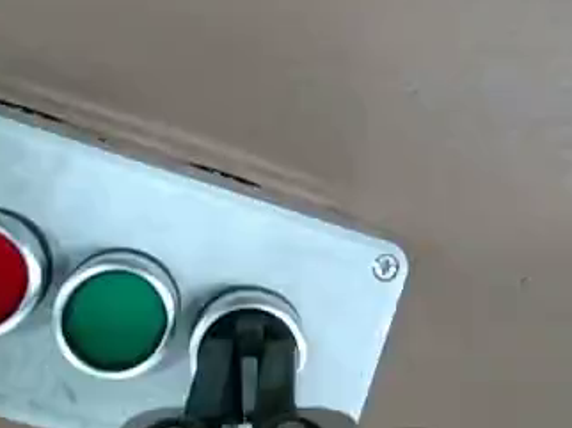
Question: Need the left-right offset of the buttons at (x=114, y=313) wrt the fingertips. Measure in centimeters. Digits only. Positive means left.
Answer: +3.2

